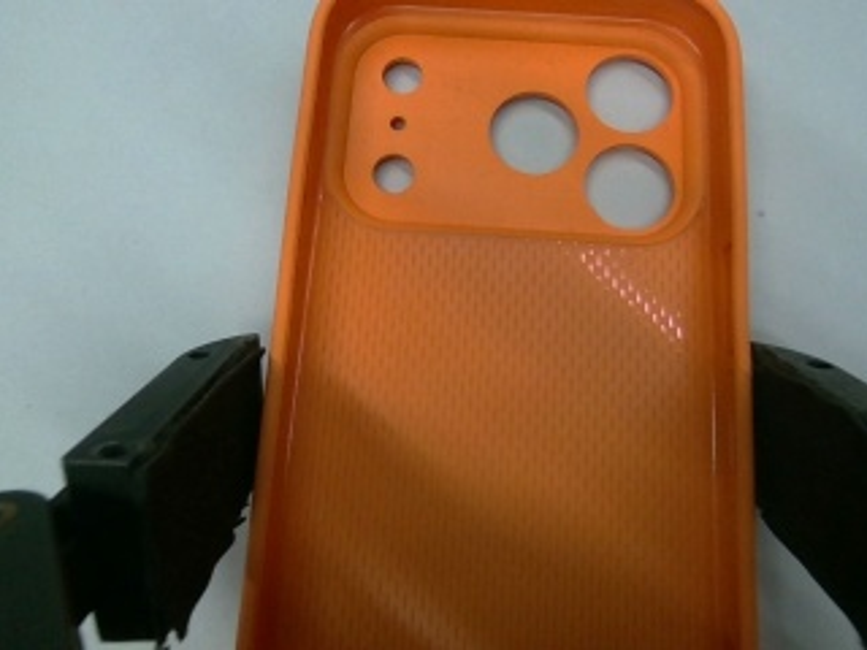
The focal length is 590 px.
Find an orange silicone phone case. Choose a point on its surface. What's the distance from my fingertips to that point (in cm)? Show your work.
Where the fingertips would meet: at (485, 370), depth ≈ 11.2 cm
Orange silicone phone case: at (499, 507), depth ≈ 8.6 cm
Ahead = object depth - fingertip depth = 8.6 - 11.2 = -2.6 cm
Right of the fingertips ≈ 0.0 cm
Down from the fingertips ≈ 1.8 cm
Total distance = √(ahead² + right² + down²) = √((-2.6)² + 0.0² + 1.8²) = 3.2 cm
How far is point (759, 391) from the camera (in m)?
0.08
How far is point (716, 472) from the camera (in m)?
0.09
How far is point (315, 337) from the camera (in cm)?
9.1
